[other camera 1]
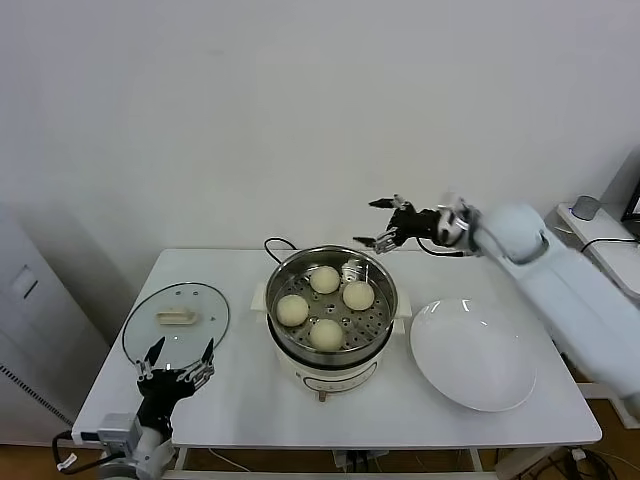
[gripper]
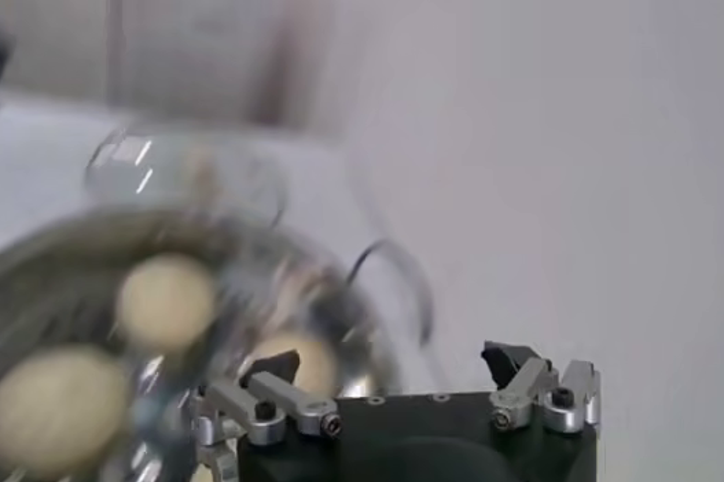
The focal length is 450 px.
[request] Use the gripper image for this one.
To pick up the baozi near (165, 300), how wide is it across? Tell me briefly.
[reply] Side to side, the width of the baozi near (165, 300) is about 76 millimetres.
